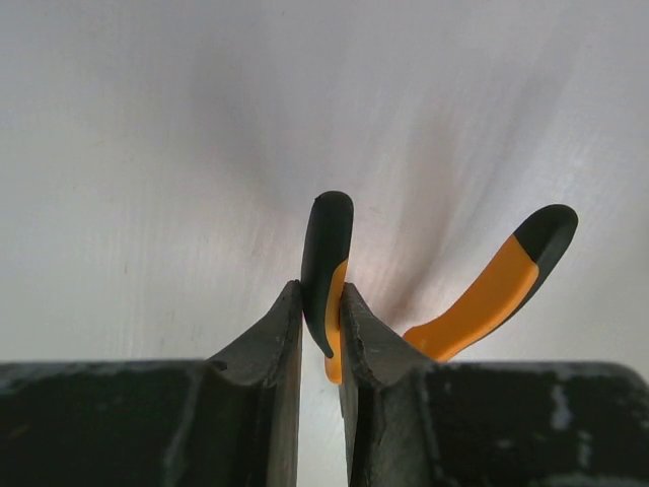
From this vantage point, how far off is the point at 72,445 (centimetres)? About 3.0 centimetres.
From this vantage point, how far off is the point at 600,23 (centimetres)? About 13.2 centimetres.
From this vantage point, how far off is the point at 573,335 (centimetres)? About 21.1 centimetres.
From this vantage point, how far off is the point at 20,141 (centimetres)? About 14.5 centimetres.
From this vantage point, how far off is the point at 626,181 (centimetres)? About 16.4 centimetres.
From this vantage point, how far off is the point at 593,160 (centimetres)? About 15.8 centimetres.
